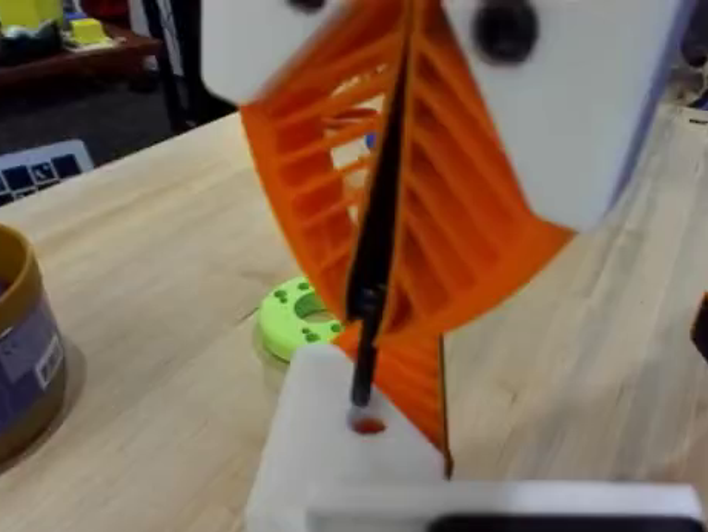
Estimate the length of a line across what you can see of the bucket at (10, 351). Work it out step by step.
Actual span ≈ 13.4 cm
Edges: (10, 229), (10, 458)
Apparent span = 458 − 229 = 229 px
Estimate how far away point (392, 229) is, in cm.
15.1
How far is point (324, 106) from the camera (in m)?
0.138
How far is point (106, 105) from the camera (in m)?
3.307
